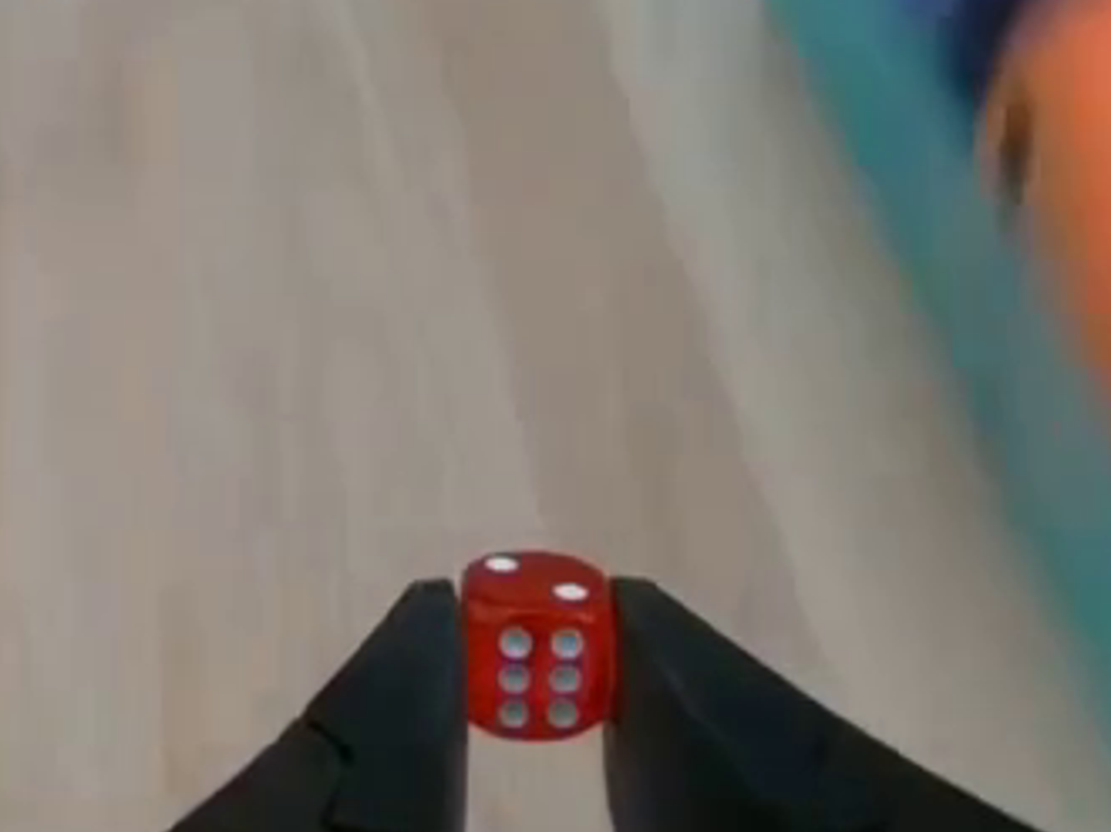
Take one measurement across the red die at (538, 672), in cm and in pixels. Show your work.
Real size ~ 1.6 cm
Edge pixels: (538, 554), (538, 739)
Size in pixels = 739 - 554 = 185 px
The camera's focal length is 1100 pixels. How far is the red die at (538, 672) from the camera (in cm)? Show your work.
Distance = focal length * real size / size in pixels = 1100 * 1.6 / 185 = 9.5 cm
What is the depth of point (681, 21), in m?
0.276
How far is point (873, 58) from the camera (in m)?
0.256
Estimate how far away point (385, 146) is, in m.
0.284
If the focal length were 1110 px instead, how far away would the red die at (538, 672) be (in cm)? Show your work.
Distance = focal length * real size / size in pixels = 1110 * 1.6 / 185 = 9.6 cm
